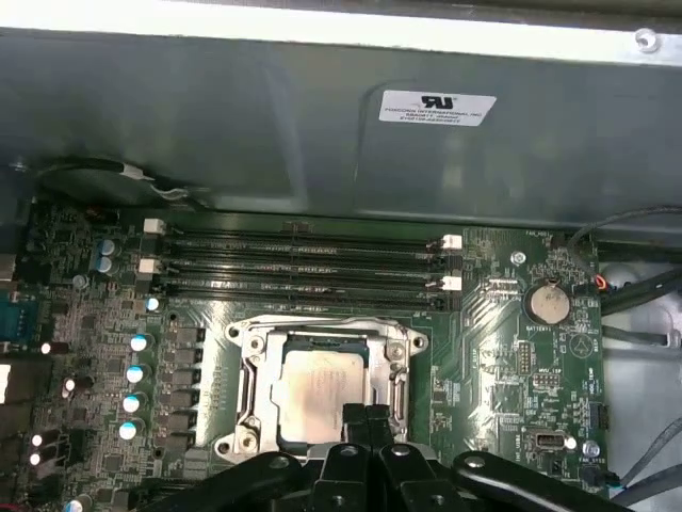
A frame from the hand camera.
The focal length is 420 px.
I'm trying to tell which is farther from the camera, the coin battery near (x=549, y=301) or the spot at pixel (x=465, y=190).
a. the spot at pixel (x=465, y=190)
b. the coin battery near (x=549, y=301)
b.
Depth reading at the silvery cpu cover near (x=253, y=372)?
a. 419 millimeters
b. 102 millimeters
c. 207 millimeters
c.
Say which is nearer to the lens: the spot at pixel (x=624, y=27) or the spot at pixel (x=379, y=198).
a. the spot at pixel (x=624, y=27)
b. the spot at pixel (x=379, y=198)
a.
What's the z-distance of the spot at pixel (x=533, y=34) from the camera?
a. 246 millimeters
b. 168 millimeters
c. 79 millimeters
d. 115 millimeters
c.
